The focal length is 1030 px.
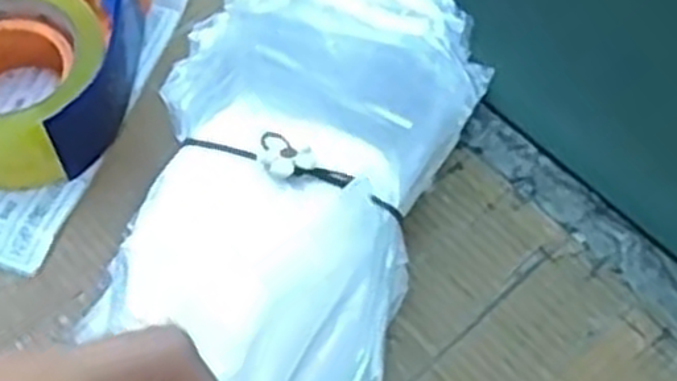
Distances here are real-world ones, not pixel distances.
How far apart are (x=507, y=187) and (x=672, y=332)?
0.374ft

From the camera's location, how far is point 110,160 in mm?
564

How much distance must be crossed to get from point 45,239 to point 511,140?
258 mm

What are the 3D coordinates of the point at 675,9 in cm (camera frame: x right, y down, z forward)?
(23.9, -12.8, 73.7)

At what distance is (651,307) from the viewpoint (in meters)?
0.524

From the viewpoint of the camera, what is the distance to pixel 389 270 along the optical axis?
497mm

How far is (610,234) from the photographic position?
545mm

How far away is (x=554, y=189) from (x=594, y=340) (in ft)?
0.291

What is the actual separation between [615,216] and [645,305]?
5.3cm

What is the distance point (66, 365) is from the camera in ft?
0.882

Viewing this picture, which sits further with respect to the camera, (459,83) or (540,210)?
(540,210)

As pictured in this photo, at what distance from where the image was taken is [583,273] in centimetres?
53.3

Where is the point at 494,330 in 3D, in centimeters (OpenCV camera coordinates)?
(7.9, 7.1, 51.9)

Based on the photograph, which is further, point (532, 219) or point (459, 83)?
point (532, 219)

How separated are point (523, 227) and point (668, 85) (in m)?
0.243

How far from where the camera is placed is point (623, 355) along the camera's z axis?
51.0cm

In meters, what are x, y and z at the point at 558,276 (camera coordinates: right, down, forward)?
(0.114, 0.045, 0.533)

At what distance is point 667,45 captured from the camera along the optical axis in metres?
0.732

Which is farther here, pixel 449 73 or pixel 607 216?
pixel 607 216

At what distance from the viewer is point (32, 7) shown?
55.6 cm

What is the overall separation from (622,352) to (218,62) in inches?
9.67
